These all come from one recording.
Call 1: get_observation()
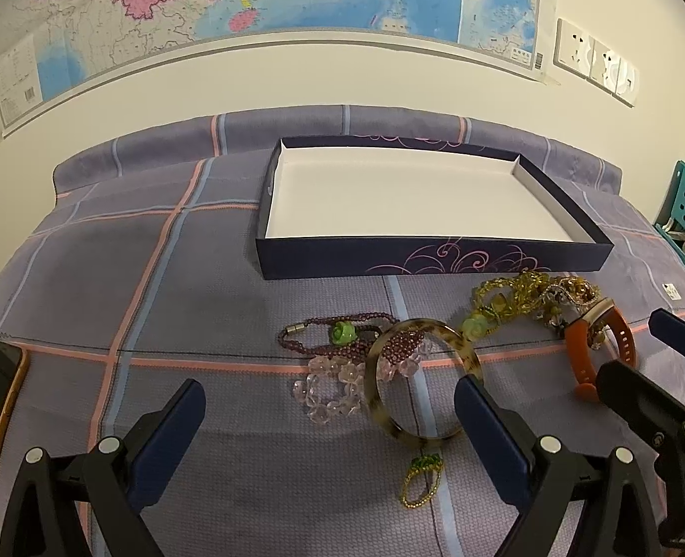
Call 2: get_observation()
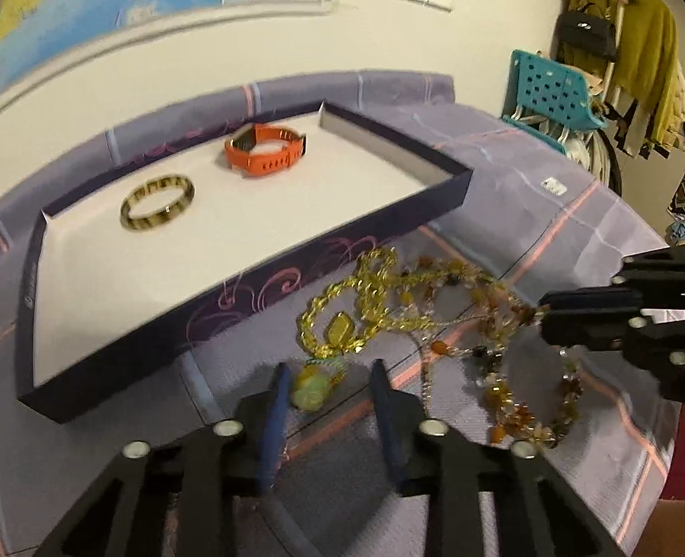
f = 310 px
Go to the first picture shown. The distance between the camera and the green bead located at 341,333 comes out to 6.2 inches.
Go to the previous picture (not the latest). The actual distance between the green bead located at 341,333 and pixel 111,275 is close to 7.2 inches.
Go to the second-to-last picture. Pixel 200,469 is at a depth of 4.2 inches.
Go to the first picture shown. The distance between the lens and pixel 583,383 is 5.3 inches.
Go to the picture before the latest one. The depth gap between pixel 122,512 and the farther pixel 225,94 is 12.0 inches.
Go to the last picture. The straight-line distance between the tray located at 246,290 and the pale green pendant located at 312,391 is 2.0 inches.
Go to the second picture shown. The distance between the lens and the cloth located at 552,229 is 8.6 inches.
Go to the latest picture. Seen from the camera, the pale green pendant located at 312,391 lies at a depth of 4.5 inches.
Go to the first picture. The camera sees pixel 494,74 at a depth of 13.4 inches.
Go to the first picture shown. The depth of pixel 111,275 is 7.4 inches.
